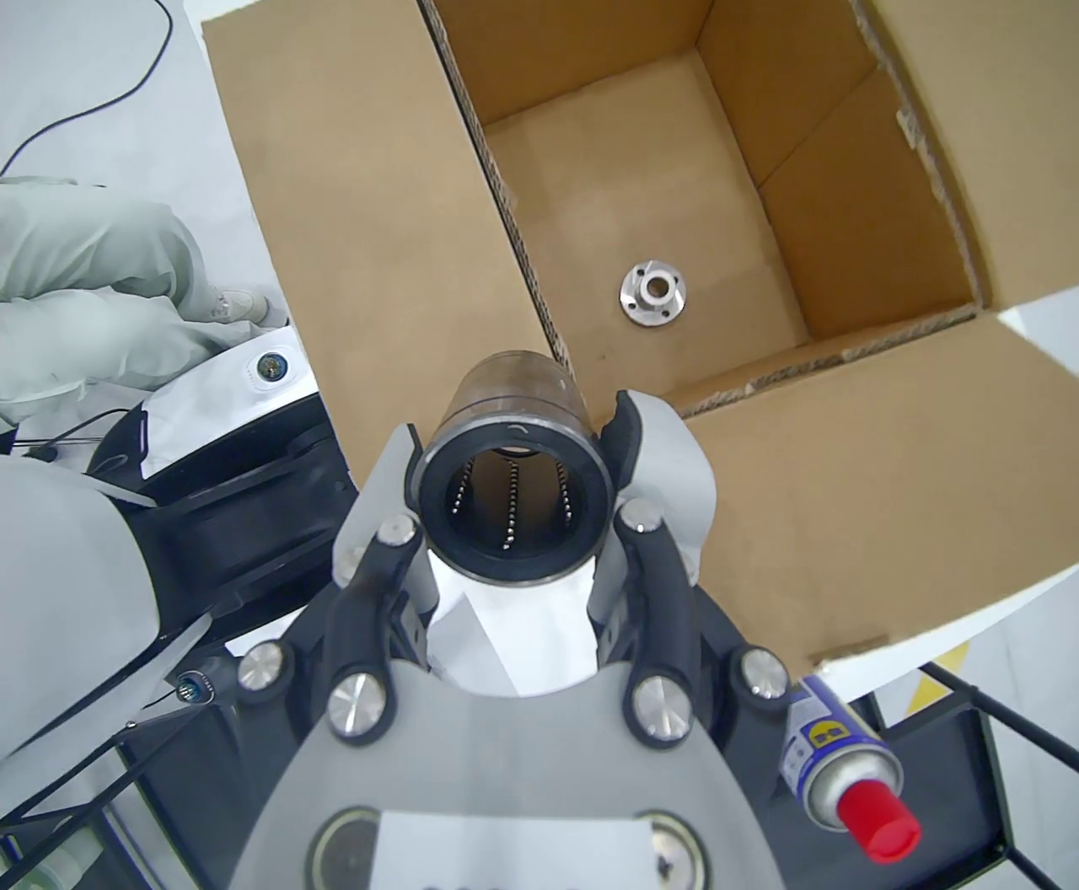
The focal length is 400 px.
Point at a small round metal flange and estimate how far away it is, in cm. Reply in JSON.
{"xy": [653, 288], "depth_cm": 34.8}
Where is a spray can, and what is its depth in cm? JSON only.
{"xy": [845, 777], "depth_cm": 21.2}
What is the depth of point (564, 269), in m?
0.36
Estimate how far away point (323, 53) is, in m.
0.20
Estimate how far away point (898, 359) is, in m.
0.19
